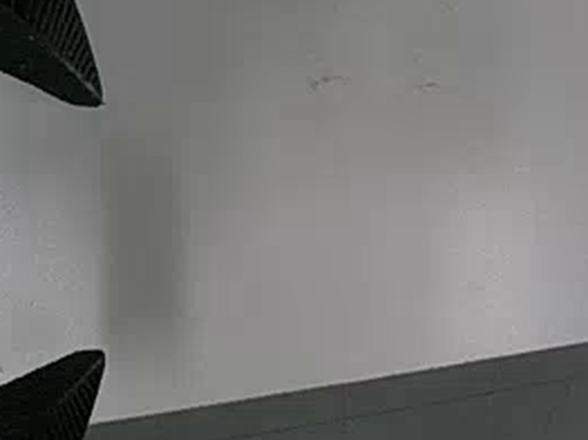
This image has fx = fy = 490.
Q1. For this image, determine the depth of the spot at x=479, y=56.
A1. 234 millimetres.

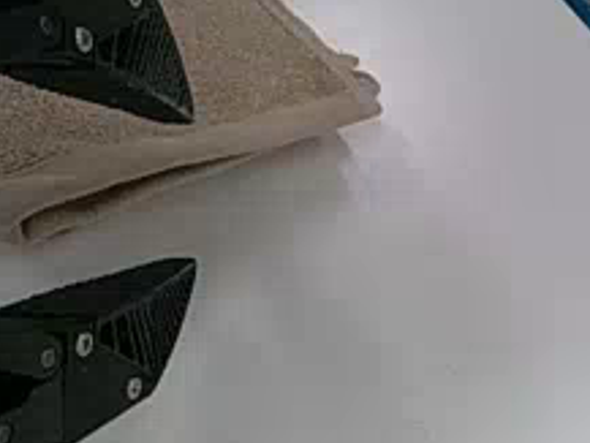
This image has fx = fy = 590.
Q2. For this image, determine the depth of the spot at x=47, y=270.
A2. 229 millimetres.

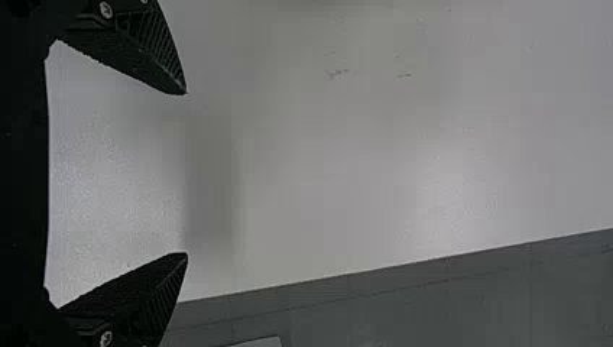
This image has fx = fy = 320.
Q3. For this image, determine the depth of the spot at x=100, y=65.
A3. 178 millimetres.

